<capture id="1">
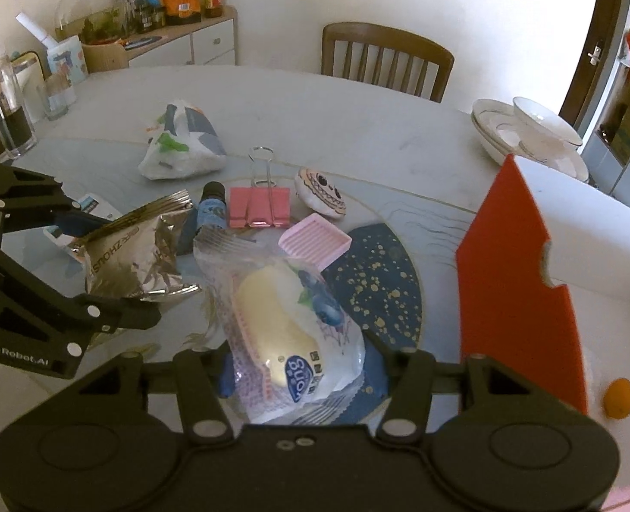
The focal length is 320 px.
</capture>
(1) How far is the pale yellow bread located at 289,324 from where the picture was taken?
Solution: 11.0 cm
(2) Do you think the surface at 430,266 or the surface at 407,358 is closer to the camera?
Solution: the surface at 407,358
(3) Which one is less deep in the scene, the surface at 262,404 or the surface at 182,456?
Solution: the surface at 182,456
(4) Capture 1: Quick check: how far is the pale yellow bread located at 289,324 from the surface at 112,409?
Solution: 6.8 cm
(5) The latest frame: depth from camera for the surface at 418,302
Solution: 23.4 cm
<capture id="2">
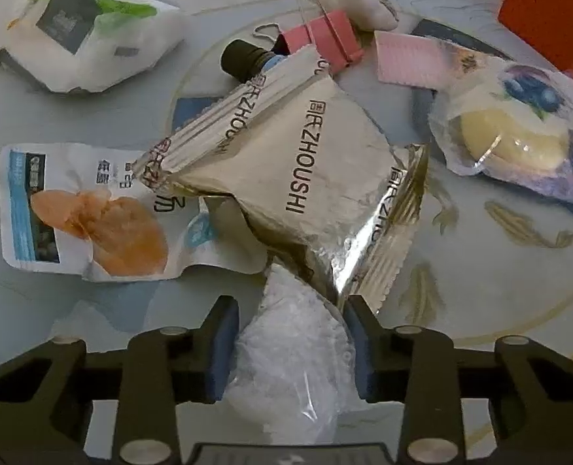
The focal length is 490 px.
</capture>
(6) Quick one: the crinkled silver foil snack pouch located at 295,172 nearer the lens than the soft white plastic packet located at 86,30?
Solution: yes
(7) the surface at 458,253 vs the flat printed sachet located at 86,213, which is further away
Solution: the surface at 458,253
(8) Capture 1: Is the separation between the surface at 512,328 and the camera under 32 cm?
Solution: yes
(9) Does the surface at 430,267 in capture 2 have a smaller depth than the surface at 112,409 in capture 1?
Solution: no
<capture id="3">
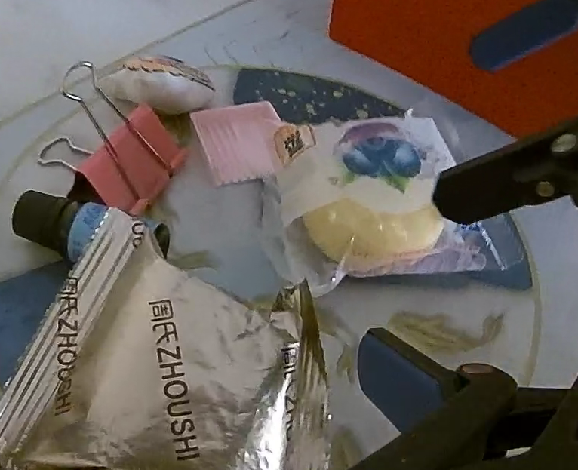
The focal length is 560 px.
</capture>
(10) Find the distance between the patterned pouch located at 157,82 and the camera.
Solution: 24.0 cm
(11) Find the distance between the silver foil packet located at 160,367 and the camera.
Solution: 14.7 cm
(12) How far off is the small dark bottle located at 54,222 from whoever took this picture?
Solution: 20.0 cm
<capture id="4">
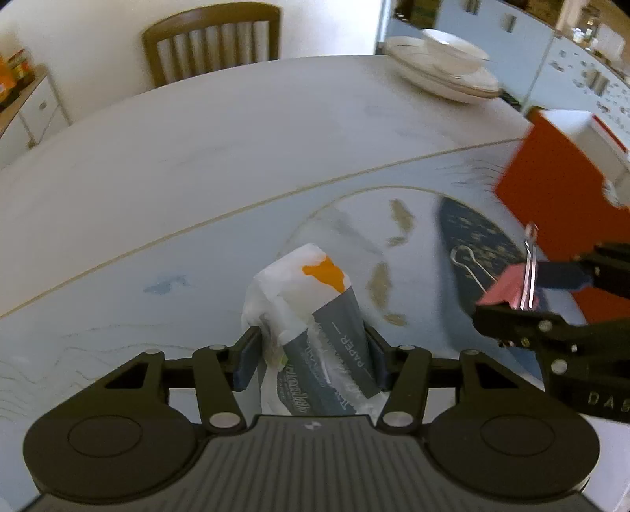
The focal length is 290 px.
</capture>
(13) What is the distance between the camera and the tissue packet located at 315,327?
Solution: 10.8 cm
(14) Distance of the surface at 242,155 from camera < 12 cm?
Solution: no
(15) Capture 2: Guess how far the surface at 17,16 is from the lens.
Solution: 22.8 cm
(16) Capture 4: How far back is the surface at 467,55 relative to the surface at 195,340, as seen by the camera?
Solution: 12.9 cm
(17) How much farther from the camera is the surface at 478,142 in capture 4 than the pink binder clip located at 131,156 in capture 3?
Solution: 7.9 cm
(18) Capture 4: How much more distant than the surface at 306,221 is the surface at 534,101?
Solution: 110.0 cm
